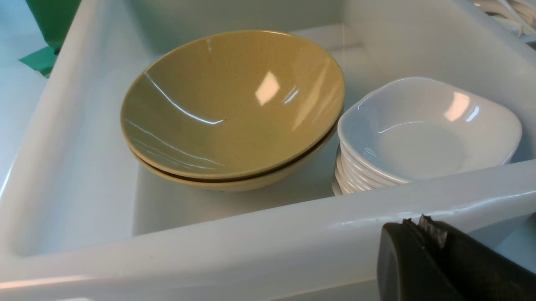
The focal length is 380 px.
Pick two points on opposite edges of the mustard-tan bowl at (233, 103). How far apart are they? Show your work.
Actual size ≈ 21.0 cm
Edge pixels: (123, 131), (343, 80)
Size in pixels = √((343 − 123)² + (131 − 80)²) = 226 px
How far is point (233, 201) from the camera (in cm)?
39.8
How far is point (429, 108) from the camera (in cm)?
34.3
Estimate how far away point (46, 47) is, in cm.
72.9
